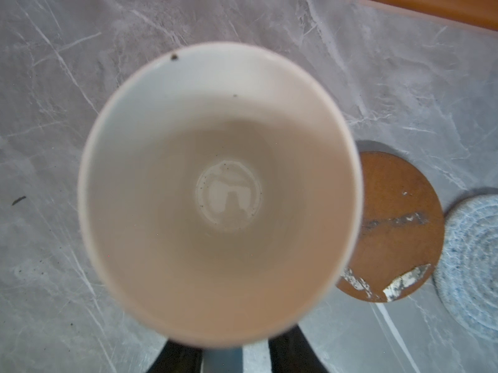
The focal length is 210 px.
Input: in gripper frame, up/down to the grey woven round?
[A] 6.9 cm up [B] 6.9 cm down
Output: B
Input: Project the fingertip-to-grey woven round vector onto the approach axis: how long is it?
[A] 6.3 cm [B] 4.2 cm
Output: B
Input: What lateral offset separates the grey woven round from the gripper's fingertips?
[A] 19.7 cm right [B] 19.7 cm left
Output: A
